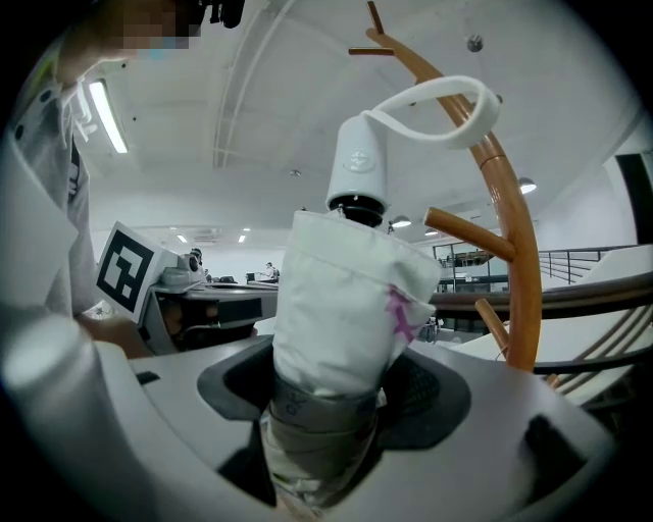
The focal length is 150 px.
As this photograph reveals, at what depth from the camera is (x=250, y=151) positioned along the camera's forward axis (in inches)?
95.70

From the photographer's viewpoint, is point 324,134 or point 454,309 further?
point 324,134

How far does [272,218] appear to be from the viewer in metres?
3.552

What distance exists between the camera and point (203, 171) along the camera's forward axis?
2.403m

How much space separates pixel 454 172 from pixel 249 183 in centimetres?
511.2

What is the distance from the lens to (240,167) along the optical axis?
2772 mm

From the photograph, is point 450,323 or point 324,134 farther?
point 450,323

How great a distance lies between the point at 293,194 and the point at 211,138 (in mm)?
2176

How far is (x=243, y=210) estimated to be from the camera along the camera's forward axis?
3.129 meters

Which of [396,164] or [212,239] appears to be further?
[212,239]

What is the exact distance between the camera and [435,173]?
3245 mm

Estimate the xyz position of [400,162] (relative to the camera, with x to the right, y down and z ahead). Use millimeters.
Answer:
(1680, -2297, 3057)

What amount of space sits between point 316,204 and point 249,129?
2.434 metres

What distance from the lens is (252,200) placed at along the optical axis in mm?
3183

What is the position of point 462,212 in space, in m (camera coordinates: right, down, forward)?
(4.691, -1.686, 4.256)

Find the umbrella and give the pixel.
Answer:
(348, 295)

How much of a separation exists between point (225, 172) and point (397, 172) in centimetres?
402.8

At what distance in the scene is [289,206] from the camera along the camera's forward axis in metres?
3.700
